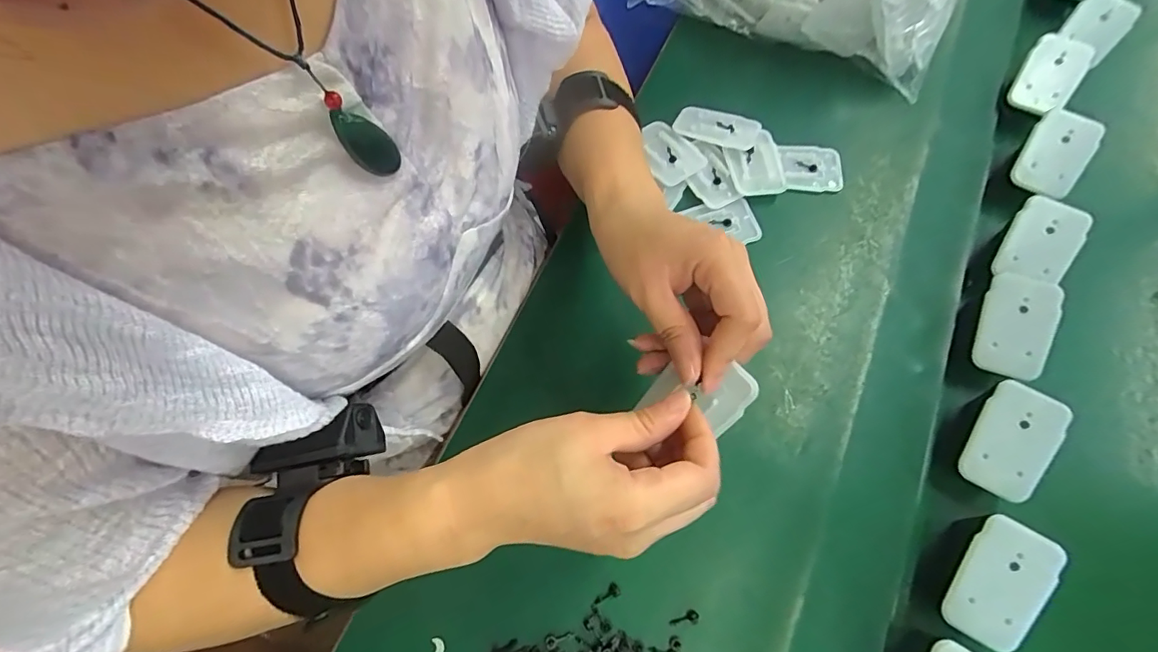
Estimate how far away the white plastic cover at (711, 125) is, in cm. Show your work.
Endpoints: (676, 117), (756, 138)
True size ≈ 7.0 cm
Apparent size = √((756 − 676)² + (138 − 117)²) = 83 px
Focal length ≈ 510 px
Depth = focal length × true size ÷ apparent size = 510 × 7.0 ÷ 83 = 43.0 cm
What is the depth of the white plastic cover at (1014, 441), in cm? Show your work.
Endpoints: (1039, 391), (989, 492)
True size ≈ 6.9 cm
Apparent size = √((1039 − 989)² + (492 − 391)²) = 113 px
Depth = focal length × true size ÷ apparent size = 510 × 6.9 ÷ 113 = 31.1 cm
